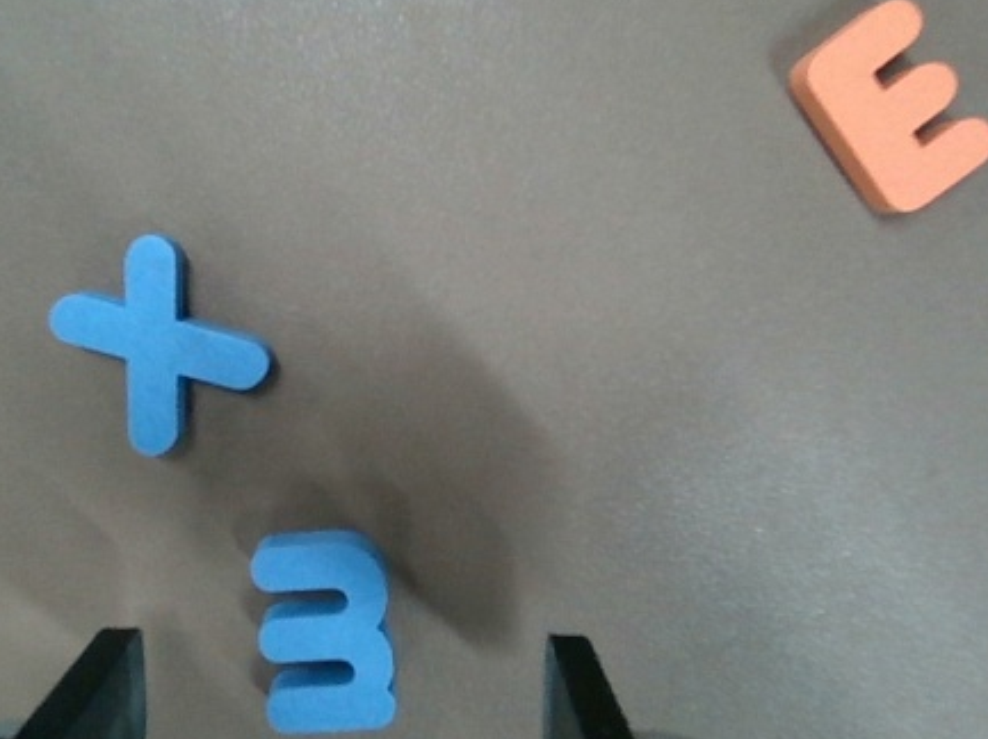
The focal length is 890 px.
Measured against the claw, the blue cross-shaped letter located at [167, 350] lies left.
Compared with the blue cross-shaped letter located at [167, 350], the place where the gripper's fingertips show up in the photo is lower.
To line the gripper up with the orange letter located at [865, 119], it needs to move 8.7 centimetres to the right.
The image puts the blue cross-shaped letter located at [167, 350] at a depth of 15.2 centimetres.
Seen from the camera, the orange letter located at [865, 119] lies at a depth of 14.5 centimetres.
